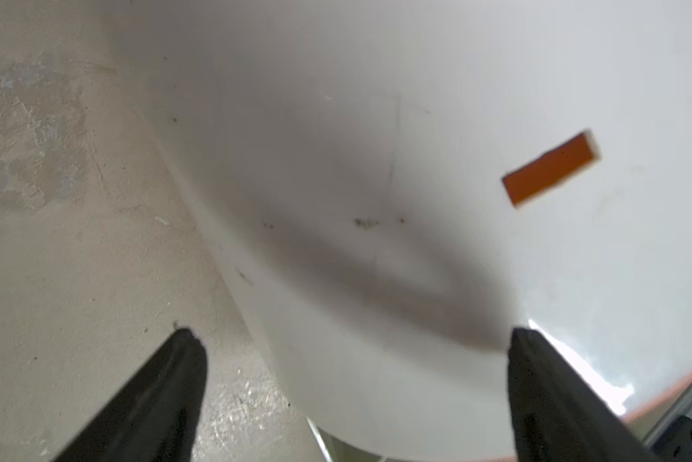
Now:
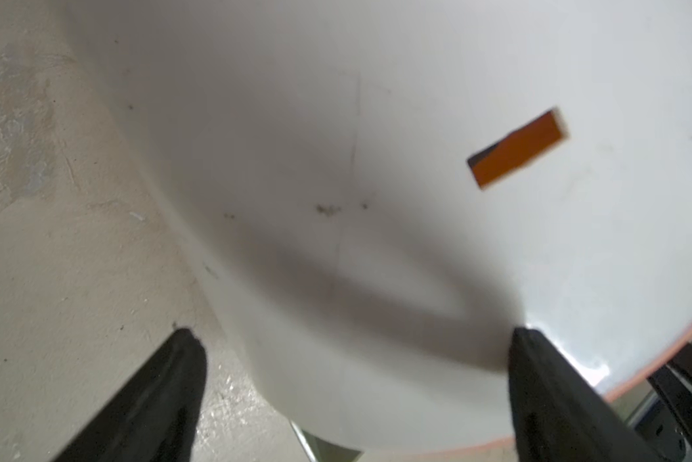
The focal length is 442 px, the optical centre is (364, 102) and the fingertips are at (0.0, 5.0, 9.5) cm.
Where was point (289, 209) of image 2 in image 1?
[327, 220]
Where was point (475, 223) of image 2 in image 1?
[508, 239]
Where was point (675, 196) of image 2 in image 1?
out of view
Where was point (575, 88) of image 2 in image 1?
[604, 106]
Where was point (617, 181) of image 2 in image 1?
[647, 201]
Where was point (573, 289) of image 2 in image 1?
[602, 307]
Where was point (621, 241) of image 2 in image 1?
[650, 259]
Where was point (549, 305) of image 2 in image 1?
[579, 322]
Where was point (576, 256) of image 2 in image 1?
[607, 273]
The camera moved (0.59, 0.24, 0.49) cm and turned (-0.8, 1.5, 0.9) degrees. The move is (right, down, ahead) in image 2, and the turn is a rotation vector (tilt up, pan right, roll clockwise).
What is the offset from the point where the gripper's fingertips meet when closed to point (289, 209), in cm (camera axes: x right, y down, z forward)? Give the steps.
Match in image 1: (327, 220)
Lens distortion: small
With the camera's turn undone = (327, 220) rotated by (0.8, -1.5, -0.9) degrees = (317, 214)
Parallax in x = 317 - 289 = 28 px
Pixels from centre = 317 - 364 = -47 px
Depth = (focal length * move right - pixels from centre * move ahead) / parallax = (442 * 0.59 - (-47) * 0.49) / 28 = (260.78 - (-23.03)) / 28 = 283.81 / 28 = 10.1 cm
Right of the camera = (x - centre x) * depth / focal length = (289 - 364) * 10.1 / 442 = -1.7 cm
Down from the camera = (y - centre y) * depth / focal length = (209 - 102) * 10.1 / 442 = 2.4 cm
From the fingertips = (right, down, depth) - fingertips = (-1.7, 2.4, 10.1) - (0.0, 5.0, 9.5) = (-1.7, -2.6, 0.6) cm
Between the fingers? no
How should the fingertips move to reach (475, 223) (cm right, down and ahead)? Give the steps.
Match in image 1: (508, 239)
Lens distortion: small
With the camera's turn undone = (508, 239) rotated by (0.8, -1.5, -0.9) degrees = (497, 229)
Parallax in x = 497 - 475 = 22 px
Pixels from centre = 497 - 364 = 133 px
Depth = (focal length * move right - pixels from centre * move ahead) / parallax = (442 * 0.59 - 133 * 0.49) / 22 = (260.78 - 65.17) / 22 = 195.61 / 22 = 8.9 cm
Right of the camera = (x - centre x) * depth / focal length = (475 - 364) * 8.9 / 442 = 2.2 cm
Down from the camera = (y - centre y) * depth / focal length = (223 - 102) * 8.9 / 442 = 2.4 cm
From the fingertips = (right, down, depth) - fingertips = (2.2, 2.4, 8.9) - (0.0, 5.0, 9.5) = (2.2, -2.6, -0.6) cm
Between the fingers? no
